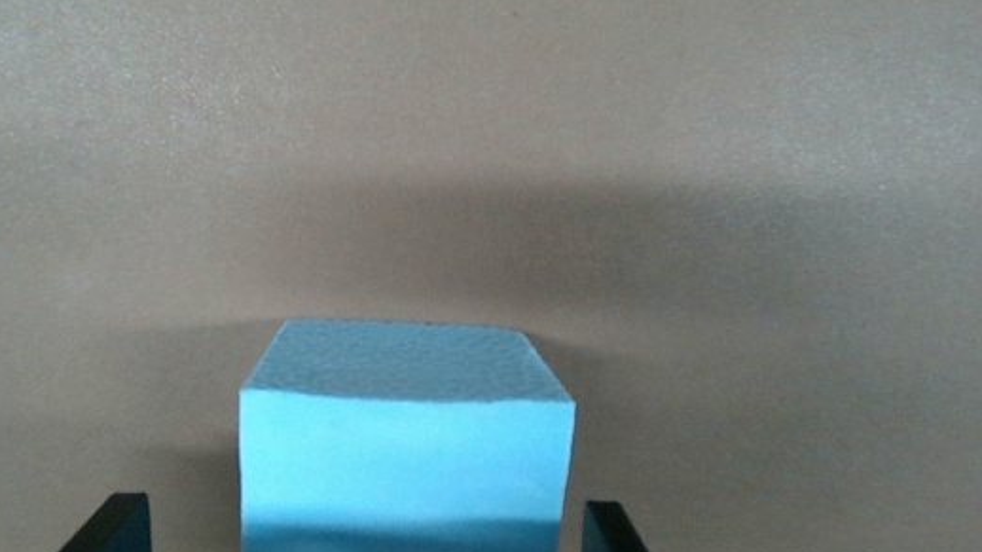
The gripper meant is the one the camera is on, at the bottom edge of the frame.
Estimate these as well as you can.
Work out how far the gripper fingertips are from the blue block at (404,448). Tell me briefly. roughly 5.3 cm
